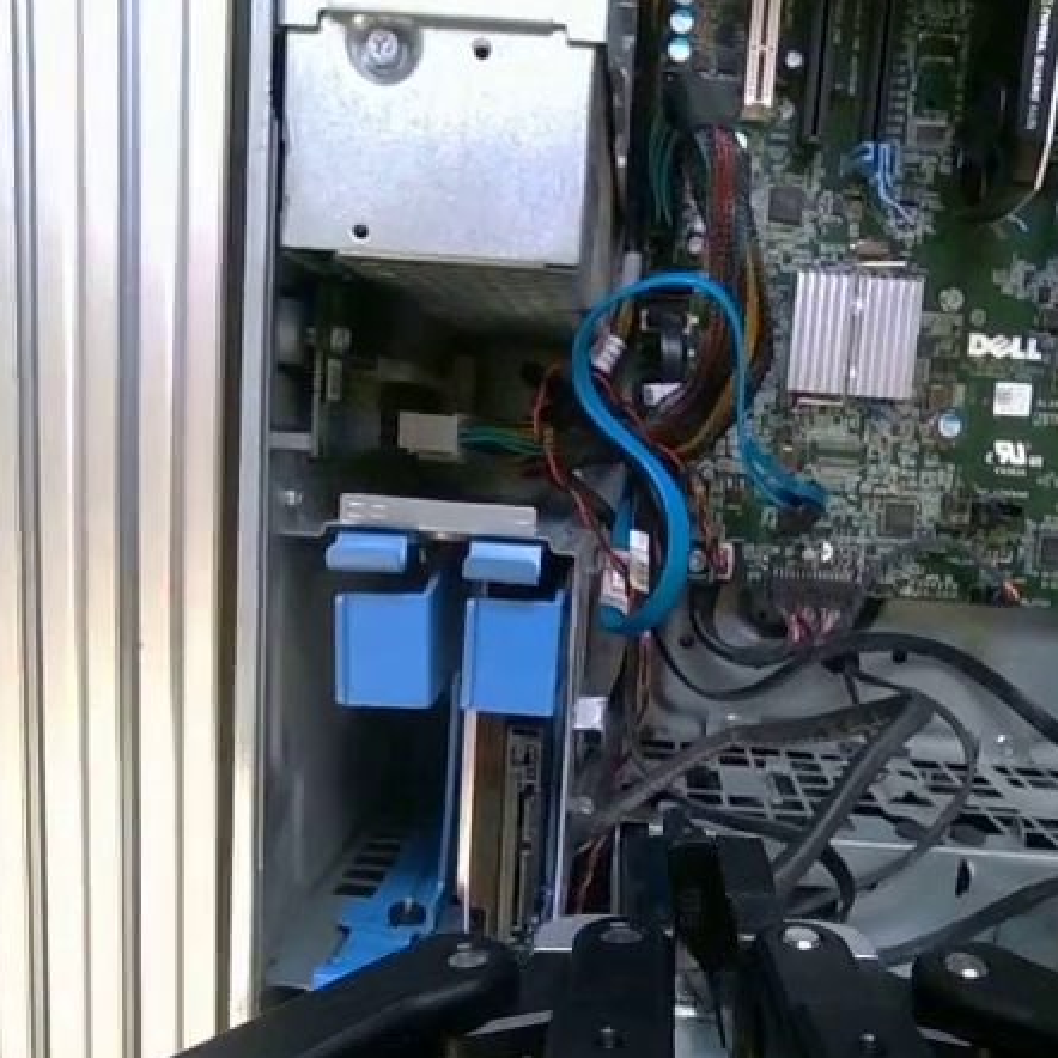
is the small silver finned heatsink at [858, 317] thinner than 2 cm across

No.

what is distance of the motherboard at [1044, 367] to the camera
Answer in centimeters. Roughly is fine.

33 cm.

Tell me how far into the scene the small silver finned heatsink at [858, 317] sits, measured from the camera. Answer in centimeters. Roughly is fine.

32 cm.

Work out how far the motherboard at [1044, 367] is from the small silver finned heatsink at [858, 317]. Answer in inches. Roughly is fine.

3 in.

